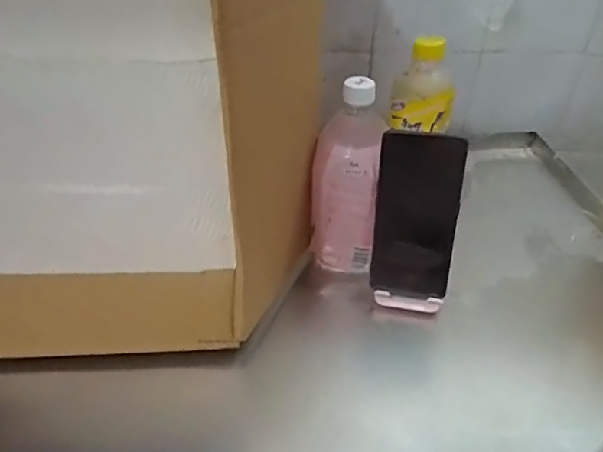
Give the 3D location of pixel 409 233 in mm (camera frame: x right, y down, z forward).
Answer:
(103, 7, 482)

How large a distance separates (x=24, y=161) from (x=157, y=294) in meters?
0.176

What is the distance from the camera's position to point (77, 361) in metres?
0.454

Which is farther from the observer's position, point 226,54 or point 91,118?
point 91,118

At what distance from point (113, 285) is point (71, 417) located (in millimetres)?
149

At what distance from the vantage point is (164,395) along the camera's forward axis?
57.9 cm

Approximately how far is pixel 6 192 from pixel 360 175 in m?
0.325

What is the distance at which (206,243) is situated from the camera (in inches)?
26.36

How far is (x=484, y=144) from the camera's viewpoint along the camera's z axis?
0.792m

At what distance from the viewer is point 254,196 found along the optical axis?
39.4 cm

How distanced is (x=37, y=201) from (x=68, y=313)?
0.385ft

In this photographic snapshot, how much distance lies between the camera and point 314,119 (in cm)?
47.9

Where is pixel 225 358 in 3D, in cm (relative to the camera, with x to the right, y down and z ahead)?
(-7.1, 12.3, 47.2)

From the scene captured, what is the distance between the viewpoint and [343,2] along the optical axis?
671mm

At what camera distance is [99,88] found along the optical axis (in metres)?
0.454

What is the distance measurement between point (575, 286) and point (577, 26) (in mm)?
379

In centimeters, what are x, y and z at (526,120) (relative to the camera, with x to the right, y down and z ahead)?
(34.0, -16.0, 76.1)

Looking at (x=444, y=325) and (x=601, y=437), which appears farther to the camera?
(x=444, y=325)

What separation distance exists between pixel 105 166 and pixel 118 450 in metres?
0.319

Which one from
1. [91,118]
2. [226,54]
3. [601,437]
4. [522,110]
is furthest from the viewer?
[522,110]

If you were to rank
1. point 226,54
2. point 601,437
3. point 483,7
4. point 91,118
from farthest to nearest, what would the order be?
point 483,7 → point 91,118 → point 601,437 → point 226,54

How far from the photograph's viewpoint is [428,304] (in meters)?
0.502

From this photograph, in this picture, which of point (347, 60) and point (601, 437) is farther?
point (347, 60)
